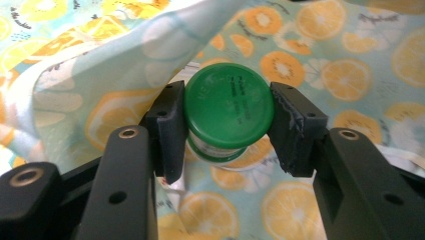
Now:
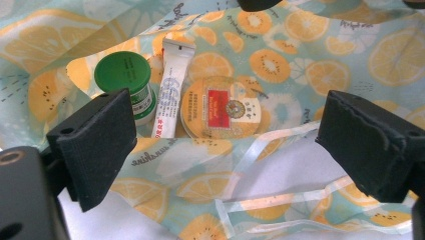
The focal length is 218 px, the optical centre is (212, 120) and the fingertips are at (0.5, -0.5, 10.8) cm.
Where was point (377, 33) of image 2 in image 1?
[403, 27]
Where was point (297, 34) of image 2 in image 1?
[310, 32]
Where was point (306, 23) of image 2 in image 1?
[320, 18]
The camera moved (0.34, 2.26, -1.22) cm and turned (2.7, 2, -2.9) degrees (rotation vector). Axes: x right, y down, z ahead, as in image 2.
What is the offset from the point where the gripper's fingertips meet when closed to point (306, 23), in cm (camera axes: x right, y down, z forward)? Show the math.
Match in image 1: (320, 18)
Lens distortion: small
Without the rotation = (320, 18) rotated by (-2.7, -2, 2.9) degrees = (313, 37)
Shift in y = 37 - 23 = 14 px
Pixels from centre = 37 - 120 = -83 px
Depth = (focal length × move down - pixels from centre × move ahead) / shift = (218 × 2.26 - (-83) × (-1.22)) / 14 = (492.68 - 101.26) / 14 = 391.42 / 14 = 28.0 cm
Right of the camera = (x - centre x) × depth / focal length = (306 - 212) × 28.0 / 218 = 12.1 cm
Down from the camera = (y - centre y) × depth / focal length = (23 - 120) × 28.0 / 218 = -12.5 cm
From the fingertips = (right, down, depth) - fingertips = (12.1, -12.5, 28.0) - (0.5, -0.5, 10.8) = (11.6, -12.0, 17.2) cm
Is that point where the fingertips would close? no
